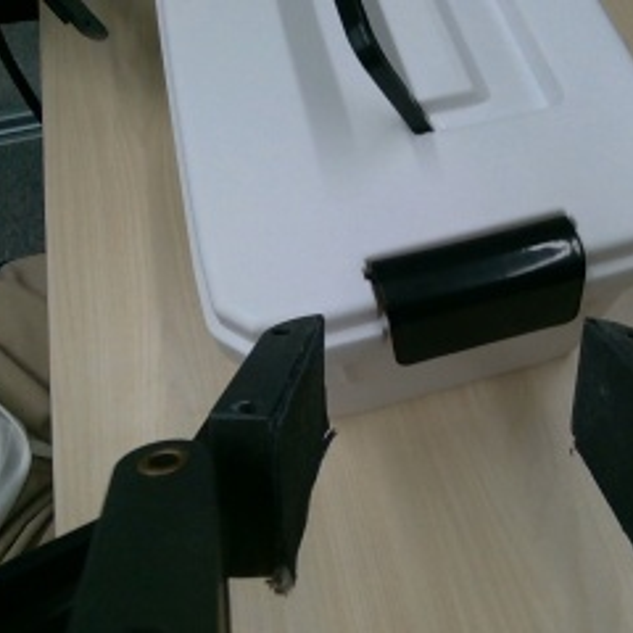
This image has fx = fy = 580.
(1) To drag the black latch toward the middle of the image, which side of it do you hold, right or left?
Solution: left
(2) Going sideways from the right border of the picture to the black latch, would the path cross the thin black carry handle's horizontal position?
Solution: no
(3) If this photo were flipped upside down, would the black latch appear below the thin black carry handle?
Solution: no
